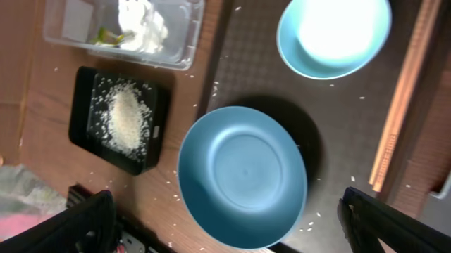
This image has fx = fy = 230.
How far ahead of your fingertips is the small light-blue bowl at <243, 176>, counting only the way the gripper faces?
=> about 23.1 cm
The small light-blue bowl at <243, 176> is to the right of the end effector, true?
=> yes
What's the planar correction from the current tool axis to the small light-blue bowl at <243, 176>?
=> 3.1 cm right, 15.7 cm down
